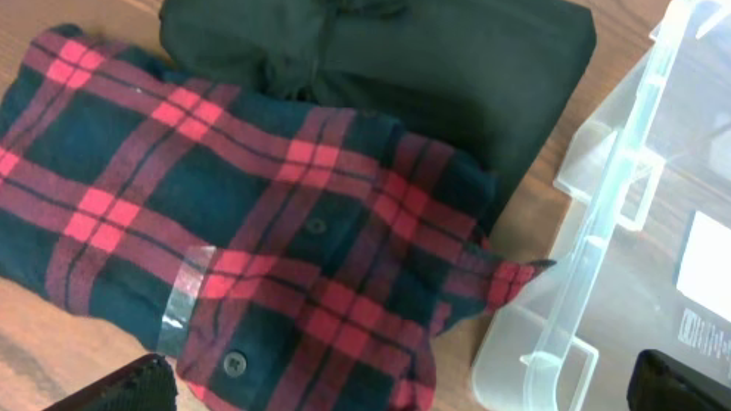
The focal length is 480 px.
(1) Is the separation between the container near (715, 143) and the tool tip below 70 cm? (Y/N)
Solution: Y
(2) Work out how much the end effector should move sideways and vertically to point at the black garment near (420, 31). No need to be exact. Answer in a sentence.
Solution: Shift 2 cm right and 4 cm up.
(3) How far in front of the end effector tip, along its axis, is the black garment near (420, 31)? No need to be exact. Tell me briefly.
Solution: Looks like 27 cm.
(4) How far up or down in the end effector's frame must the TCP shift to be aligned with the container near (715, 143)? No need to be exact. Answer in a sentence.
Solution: It's 4 cm down.
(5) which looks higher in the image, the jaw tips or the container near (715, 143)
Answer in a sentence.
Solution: The container near (715, 143) is higher in the image.
